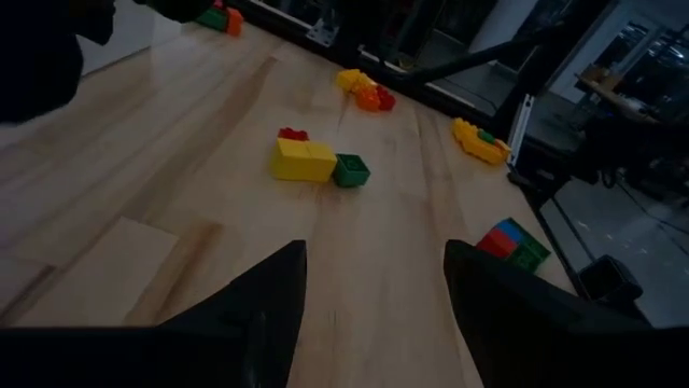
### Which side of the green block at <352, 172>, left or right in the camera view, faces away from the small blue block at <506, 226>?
Left

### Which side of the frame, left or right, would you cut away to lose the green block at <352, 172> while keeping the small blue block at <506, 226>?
Left

